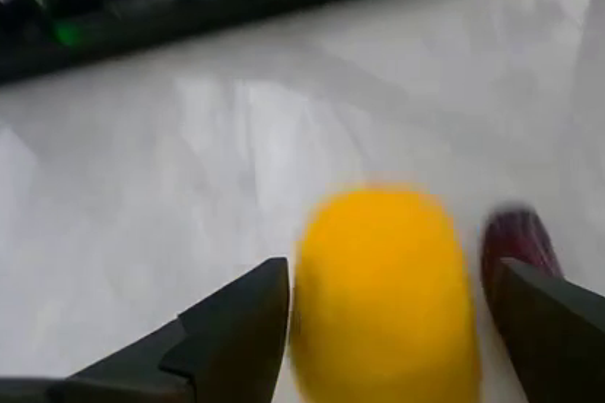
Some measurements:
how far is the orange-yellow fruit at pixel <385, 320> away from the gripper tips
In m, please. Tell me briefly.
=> The distance separating the orange-yellow fruit at pixel <385, 320> from the fingertips is 0.018 m.
